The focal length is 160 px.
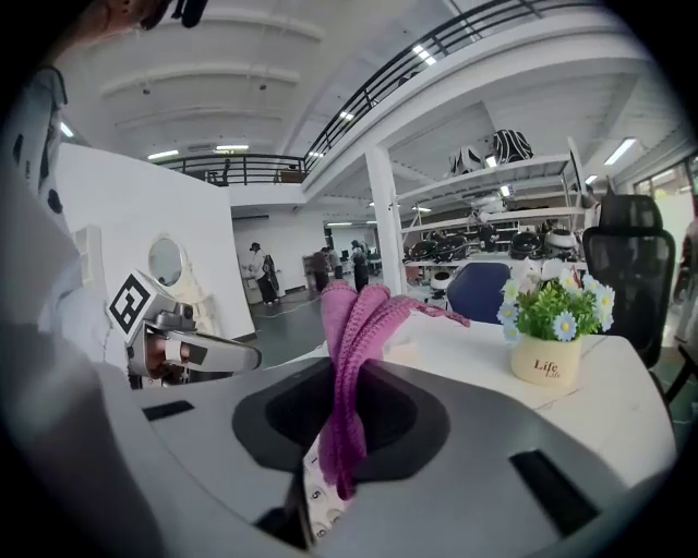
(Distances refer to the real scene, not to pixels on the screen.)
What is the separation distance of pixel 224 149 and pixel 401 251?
6.86 m

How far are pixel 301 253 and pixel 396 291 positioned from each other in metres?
3.40

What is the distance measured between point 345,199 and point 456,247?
354.0cm

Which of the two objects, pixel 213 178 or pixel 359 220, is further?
pixel 359 220

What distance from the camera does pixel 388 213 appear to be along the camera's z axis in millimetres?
1979

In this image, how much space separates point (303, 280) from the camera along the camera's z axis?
15.864ft

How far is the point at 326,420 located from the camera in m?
0.09

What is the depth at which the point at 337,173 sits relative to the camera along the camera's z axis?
8.528 feet

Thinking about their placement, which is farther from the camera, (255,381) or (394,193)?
(394,193)

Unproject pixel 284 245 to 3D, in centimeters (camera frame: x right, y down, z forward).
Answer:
(-181.1, -87.6, 444.2)

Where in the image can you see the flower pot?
(548, 356)

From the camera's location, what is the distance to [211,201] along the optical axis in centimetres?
162.1

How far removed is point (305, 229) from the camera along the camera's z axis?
4757 millimetres

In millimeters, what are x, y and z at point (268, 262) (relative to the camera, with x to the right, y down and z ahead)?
(-1931, -355, 3776)

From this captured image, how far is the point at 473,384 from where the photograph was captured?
205 millimetres

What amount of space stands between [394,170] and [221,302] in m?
3.57

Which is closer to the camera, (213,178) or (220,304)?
(220,304)

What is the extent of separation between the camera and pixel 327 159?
258.3 cm
